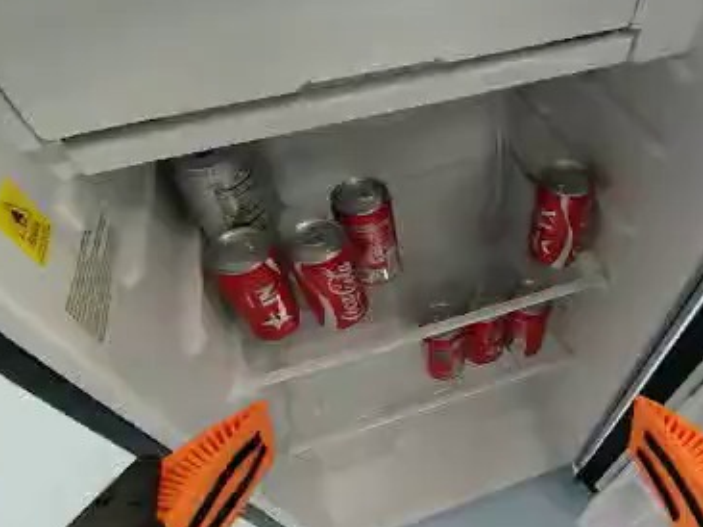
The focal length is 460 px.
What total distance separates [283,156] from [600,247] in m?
0.380

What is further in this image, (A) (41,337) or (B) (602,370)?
(B) (602,370)

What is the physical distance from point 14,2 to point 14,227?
0.297 ft

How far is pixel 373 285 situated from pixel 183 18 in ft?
1.035

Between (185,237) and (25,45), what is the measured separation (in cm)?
23.4

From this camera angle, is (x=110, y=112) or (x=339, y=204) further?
(x=339, y=204)

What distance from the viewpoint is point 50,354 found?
24.6 centimetres

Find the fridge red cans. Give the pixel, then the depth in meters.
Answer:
[333,283], 0.418 meters

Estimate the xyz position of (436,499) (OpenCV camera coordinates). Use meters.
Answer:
(0.130, 0.368, 0.672)

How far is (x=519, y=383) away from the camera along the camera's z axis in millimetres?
664

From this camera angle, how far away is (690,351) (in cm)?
35.5

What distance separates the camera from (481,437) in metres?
0.716

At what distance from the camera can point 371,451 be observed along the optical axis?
0.723m

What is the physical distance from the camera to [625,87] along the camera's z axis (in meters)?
0.360

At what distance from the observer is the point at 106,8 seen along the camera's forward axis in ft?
0.743

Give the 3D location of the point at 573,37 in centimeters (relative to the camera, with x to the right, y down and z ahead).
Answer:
(13.9, -14.3, 28.0)

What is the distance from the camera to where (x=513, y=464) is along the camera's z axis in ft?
2.242

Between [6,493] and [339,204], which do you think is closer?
[339,204]

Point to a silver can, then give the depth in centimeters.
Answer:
[223,193], 43.2 centimeters
